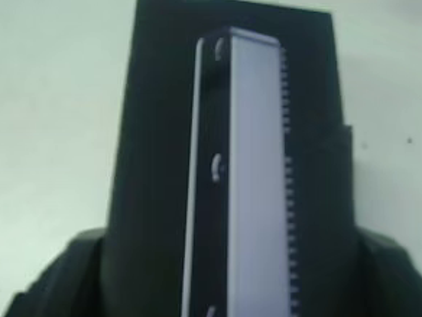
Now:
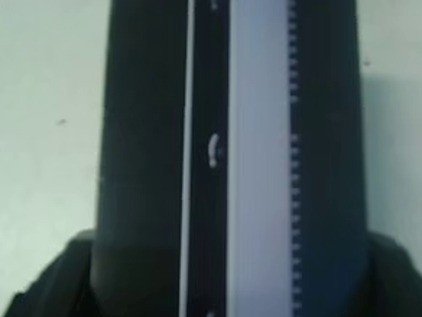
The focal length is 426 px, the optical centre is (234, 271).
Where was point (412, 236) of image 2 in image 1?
hidden
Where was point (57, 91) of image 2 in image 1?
hidden
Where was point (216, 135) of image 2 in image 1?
moved
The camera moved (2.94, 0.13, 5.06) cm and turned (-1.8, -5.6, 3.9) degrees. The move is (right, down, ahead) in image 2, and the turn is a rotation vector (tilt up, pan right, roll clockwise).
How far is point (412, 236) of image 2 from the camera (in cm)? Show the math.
Same point in image 1: hidden, so can't triangulate
Depth ≈ 12.6 cm
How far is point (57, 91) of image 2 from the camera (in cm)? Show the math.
Same point in image 1: hidden, so can't triangulate
Depth ≈ 14.2 cm
